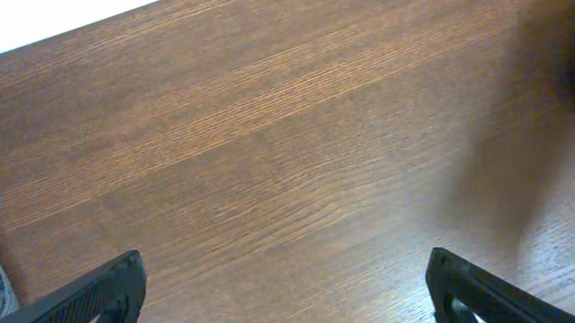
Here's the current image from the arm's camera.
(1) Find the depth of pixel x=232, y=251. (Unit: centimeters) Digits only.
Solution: 26
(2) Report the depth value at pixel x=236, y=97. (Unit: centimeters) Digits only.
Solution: 27
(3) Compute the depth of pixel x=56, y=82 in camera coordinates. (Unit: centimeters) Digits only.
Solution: 26
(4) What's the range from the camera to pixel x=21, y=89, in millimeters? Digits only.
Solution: 253
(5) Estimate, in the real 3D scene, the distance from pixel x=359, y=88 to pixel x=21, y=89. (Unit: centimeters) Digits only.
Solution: 30
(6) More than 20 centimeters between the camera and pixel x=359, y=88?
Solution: Yep.
